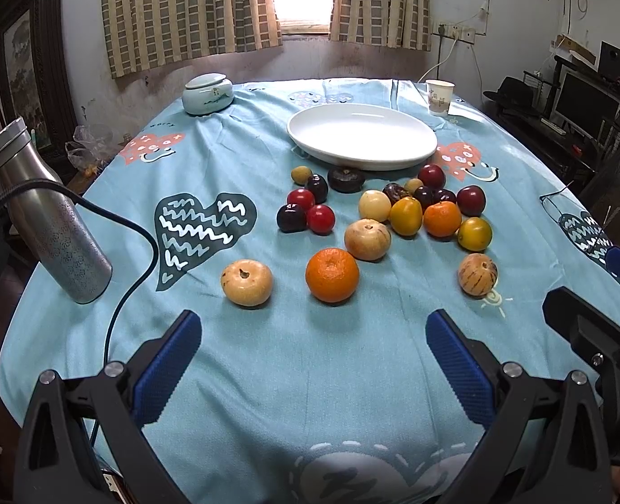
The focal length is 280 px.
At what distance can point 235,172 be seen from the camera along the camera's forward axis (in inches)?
15.29

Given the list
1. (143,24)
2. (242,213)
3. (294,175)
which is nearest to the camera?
(242,213)

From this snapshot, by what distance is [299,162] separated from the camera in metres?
0.404

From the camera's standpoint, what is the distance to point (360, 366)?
7.77 inches

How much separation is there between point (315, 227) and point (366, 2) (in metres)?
1.093

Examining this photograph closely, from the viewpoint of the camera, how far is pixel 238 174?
1.272 feet

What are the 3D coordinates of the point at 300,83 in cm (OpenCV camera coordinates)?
(-2.8, -49.6, 70.9)

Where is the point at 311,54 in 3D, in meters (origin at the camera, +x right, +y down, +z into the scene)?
(0.003, -0.907, 1.041)

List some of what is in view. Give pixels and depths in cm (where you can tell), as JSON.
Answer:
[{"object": "striped melon-like fruit", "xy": [478, 273], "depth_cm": 22.1}, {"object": "ceramic jar", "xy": [207, 93], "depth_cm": 55.3}, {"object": "empty white plate", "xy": [362, 136], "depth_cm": 45.9}, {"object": "pale round fruit", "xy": [246, 282], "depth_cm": 22.9}, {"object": "black cable", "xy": [154, 260]}, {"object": "steel bottle", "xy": [50, 221]}]

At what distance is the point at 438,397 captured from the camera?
169mm

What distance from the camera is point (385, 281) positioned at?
251 millimetres

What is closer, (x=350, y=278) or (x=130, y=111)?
(x=350, y=278)

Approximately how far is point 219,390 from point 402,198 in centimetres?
25.6

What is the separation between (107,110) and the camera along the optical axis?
1.077 meters

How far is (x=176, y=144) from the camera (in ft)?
1.570

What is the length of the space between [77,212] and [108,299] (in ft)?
0.328

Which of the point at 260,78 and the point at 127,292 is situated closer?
the point at 127,292

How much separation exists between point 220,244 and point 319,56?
1.179 metres
